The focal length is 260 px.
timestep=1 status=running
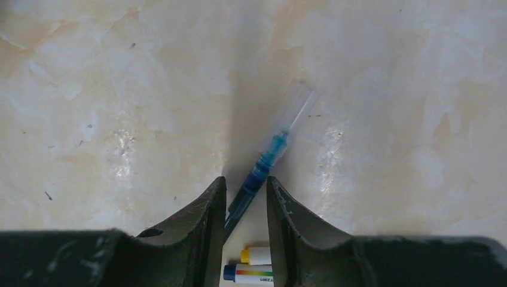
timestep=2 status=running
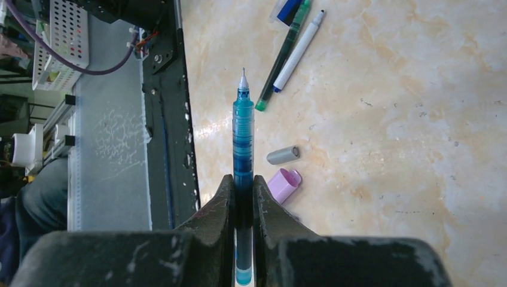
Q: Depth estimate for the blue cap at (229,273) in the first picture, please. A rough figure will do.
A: 16 cm.
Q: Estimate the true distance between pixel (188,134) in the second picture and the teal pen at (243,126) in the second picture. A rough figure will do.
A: 27 cm.
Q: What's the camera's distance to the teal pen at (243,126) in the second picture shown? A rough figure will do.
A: 11 cm.
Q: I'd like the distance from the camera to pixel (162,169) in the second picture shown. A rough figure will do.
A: 40 cm.
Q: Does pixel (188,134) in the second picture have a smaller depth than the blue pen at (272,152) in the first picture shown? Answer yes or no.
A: No.
